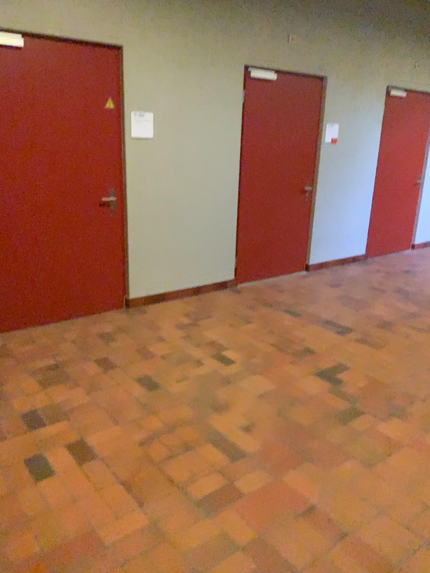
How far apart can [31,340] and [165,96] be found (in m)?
2.31

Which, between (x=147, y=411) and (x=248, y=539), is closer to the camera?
(x=248, y=539)

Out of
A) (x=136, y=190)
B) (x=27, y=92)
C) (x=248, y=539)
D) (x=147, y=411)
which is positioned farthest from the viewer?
(x=136, y=190)

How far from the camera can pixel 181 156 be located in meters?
4.36

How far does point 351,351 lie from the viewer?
363 centimetres

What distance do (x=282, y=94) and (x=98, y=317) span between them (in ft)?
9.52

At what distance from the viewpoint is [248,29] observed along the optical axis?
14.6 ft

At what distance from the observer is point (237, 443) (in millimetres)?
2451

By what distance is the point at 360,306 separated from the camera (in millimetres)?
4422

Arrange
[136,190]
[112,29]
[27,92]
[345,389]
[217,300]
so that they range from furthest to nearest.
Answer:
[217,300] → [136,190] → [112,29] → [27,92] → [345,389]

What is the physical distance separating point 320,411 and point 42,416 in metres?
1.59

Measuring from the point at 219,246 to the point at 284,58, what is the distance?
77.7 inches

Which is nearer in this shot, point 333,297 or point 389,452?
point 389,452

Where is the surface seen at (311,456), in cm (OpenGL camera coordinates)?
(49, -88, -239)

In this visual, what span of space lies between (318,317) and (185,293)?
4.33 feet

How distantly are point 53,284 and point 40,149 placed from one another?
1062 millimetres

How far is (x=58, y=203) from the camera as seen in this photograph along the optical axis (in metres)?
3.79

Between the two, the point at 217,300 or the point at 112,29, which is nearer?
the point at 112,29

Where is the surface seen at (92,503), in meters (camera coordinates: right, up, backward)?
(-0.52, -0.95, -2.03)

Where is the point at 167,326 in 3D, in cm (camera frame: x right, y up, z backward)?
(-38, -39, -398)

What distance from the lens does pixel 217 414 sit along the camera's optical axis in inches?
106

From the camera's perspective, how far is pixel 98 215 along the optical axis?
4031 millimetres

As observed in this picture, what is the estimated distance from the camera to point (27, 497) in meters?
2.06
